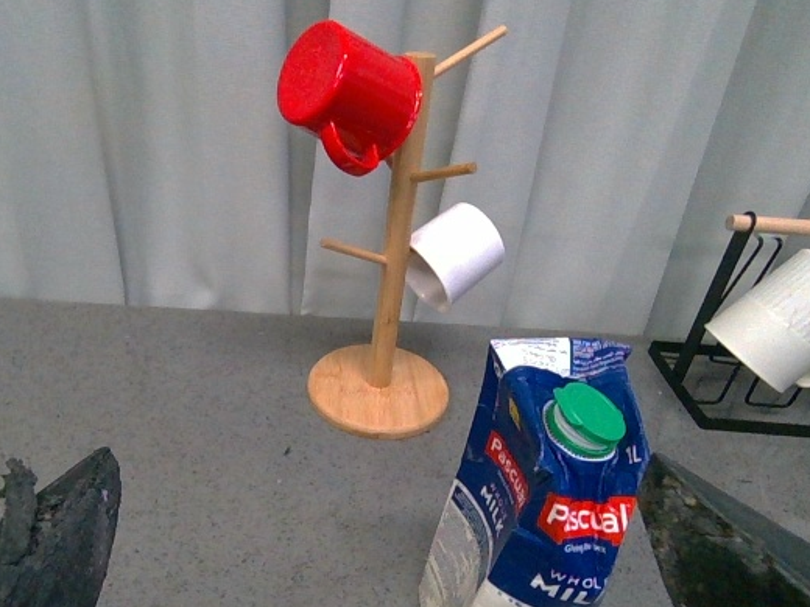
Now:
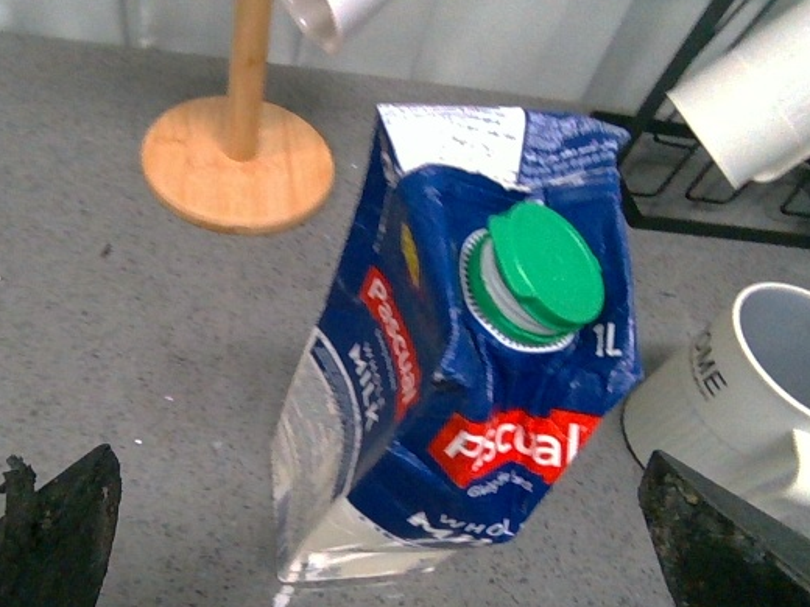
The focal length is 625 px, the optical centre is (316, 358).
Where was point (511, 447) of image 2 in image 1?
[589, 526]
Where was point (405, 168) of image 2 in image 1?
[507, 368]
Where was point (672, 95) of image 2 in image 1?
[707, 326]
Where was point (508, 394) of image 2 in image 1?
[580, 488]
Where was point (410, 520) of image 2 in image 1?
[532, 584]
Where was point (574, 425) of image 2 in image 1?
[622, 504]
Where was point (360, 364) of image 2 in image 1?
[488, 497]
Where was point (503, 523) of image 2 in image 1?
[593, 579]
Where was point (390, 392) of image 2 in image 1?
[510, 506]
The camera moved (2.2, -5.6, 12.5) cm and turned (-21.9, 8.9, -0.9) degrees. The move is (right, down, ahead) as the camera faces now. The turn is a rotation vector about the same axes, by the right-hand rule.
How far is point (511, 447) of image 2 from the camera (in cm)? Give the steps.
Same point in image 1: (589, 526)
Lens distortion: small
Corrected for the turn = (589, 526) rotated by (21.9, -8.9, 0.9) degrees = (473, 283)
Shift in y = 283 - 447 = -164 px
Pixels from centre = 283 - 358 = -75 px
Depth = (focal length * move down - pixels from centre * move ahead) / shift = (625 * (-5.6) - (-75) * 12.5) / (-164) = (-3500 - (-937.5)) / (-164) = -2562.5 / (-164) = 15.6 cm
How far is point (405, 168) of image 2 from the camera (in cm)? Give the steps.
Same point in image 1: (507, 368)
Lens distortion: small
Corrected for the turn = (507, 368) rotated by (21.9, -8.9, 0.9) degrees = (415, 124)
Shift in y = 124 - 168 = -44 px
Pixels from centre = 124 - 358 = -234 px
Depth = (focal length * move down - pixels from centre * move ahead) / shift = (625 * (-5.6) - (-234) * 12.5) / (-44) = (-3500 - (-2925)) / (-44) = -575 / (-44) = 13.1 cm
